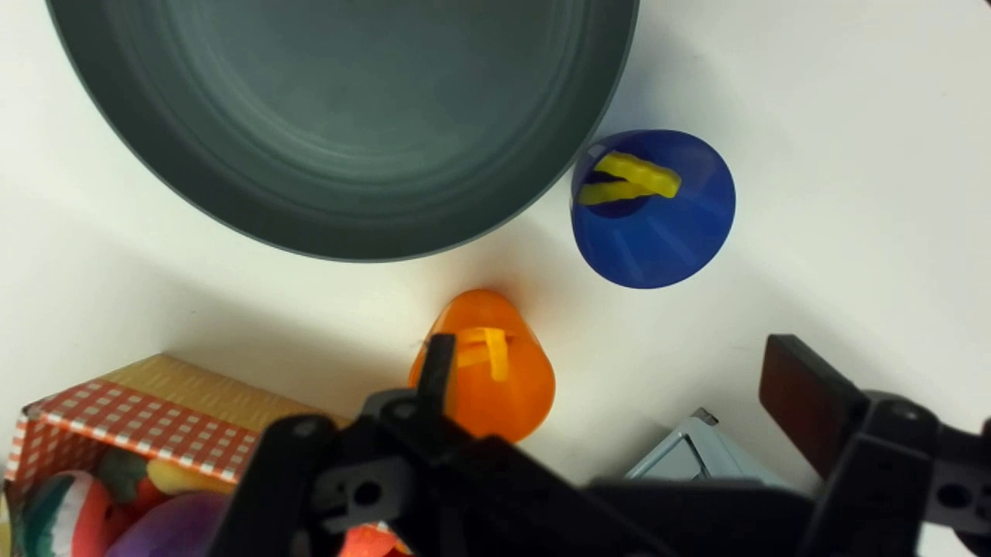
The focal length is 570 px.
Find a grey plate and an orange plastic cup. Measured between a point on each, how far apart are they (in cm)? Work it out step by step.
Grey plate: pixel (348, 124), depth ≈ 29.9 cm
Orange plastic cup: pixel (505, 403), depth ≈ 33.2 cm
Difference across the image ≈ 17.5 cm
Depth difference = 33.2 - 29.9 = 3.3 cm
Total distance = √(difference across the image² + depth difference²) = √(17.5² + 3.3²) = 17.8 cm
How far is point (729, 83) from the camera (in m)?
0.32
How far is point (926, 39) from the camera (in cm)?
31.4
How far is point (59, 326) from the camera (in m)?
0.35
